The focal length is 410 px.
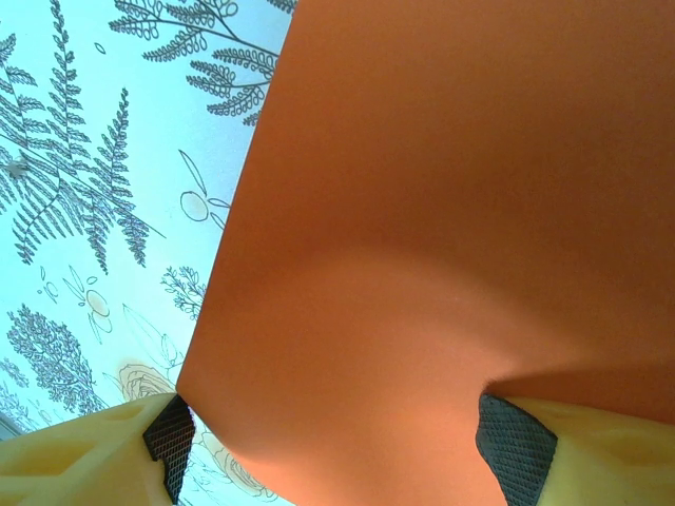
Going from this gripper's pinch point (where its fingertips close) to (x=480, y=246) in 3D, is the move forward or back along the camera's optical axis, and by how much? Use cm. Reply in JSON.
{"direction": "back", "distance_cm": 1.9}

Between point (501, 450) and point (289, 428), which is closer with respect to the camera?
point (501, 450)

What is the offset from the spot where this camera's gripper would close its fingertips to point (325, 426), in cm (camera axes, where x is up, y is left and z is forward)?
(-0.9, 0.5, 1.3)

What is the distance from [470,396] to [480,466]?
20 millimetres

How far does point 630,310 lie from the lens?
0.069 meters

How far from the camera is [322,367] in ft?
0.323

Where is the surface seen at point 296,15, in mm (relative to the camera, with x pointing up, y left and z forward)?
(41, 8, 70)

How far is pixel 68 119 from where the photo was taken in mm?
108

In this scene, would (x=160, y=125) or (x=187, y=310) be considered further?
(x=187, y=310)

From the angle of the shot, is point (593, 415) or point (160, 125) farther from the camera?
point (160, 125)

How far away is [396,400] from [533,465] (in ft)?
0.099

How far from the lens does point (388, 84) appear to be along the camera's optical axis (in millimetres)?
69

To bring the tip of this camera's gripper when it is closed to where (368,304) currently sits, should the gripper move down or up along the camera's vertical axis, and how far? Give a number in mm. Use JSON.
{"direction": "up", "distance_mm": 25}

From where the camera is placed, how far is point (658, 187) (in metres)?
0.060

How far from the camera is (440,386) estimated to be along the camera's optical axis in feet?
0.292

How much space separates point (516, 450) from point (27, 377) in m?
0.219

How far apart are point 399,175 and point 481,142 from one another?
15 mm

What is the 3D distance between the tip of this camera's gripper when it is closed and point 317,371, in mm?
11

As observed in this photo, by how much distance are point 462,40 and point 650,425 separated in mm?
72

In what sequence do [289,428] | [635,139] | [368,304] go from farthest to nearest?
[289,428] → [368,304] → [635,139]

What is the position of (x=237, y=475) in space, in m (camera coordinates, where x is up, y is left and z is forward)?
(-0.082, 0.038, 0.150)

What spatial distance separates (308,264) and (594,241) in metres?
0.054

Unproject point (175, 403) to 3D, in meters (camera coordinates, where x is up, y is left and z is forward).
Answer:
(-0.031, 0.034, 0.085)

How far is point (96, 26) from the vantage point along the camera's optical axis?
91mm

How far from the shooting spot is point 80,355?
162mm

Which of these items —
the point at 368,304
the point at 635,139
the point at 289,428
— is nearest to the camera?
the point at 635,139

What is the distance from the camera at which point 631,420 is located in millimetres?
73
